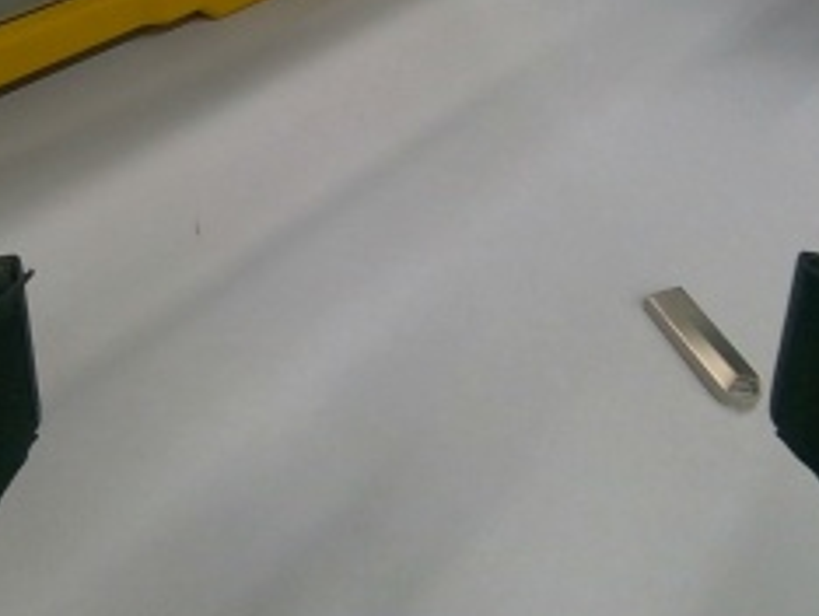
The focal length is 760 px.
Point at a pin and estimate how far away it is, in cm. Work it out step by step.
Location: (705, 341)
Edge pixels: (654, 291), (752, 405)
Apparent size = sqrt((752 - 654)^2 + (405 - 291)^2) = 150 px
Physical size ≈ 3.9 cm
Distance = focal length * physical size / apparent size = 760 * 3.9 / 150 = 19.8 cm
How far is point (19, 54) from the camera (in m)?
0.256
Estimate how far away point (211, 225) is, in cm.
23.2
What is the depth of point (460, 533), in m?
0.172
